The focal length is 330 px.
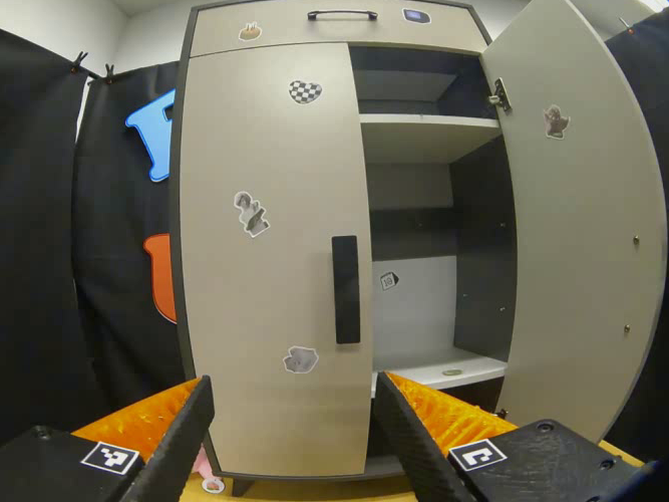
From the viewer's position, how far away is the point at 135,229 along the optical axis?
0.853 meters

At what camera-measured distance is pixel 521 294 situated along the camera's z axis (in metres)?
0.425

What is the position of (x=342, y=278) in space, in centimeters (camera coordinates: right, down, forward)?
(1.0, 3.9, 39.6)

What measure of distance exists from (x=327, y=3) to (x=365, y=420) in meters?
0.775

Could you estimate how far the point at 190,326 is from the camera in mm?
394

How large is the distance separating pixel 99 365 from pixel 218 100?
102.1 cm

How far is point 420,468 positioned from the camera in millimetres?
79

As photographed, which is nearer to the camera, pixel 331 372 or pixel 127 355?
pixel 331 372

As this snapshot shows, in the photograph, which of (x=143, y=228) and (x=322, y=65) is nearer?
(x=322, y=65)

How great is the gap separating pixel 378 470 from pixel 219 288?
46.4cm

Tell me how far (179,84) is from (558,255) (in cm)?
58.7

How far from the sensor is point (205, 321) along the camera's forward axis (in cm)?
39.6

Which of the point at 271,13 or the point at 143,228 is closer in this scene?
the point at 271,13

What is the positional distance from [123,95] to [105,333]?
93.8cm

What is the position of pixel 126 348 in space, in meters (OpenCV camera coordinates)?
(-0.664, 0.373, 0.842)

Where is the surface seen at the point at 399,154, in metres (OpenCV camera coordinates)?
(0.131, -0.213, 0.593)

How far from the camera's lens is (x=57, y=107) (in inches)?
24.15

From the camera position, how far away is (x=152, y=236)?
864mm

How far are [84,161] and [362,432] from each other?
1.128 metres

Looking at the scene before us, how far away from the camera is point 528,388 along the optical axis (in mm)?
369

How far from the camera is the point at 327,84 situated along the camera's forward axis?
40.1cm
